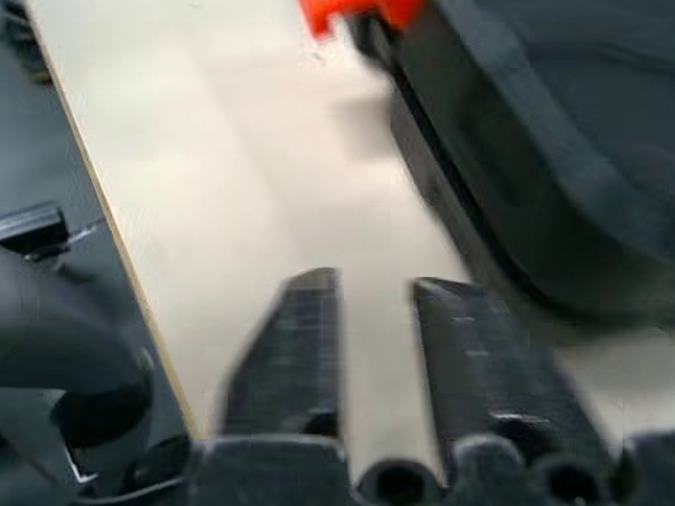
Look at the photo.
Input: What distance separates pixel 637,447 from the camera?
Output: Around 61 millimeters.
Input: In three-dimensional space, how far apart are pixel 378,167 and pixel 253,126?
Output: Around 45 millimeters.
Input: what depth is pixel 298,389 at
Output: Around 70 millimeters.
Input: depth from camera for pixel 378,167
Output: Around 193 millimeters.
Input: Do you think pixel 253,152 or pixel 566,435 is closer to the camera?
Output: Pixel 566,435.
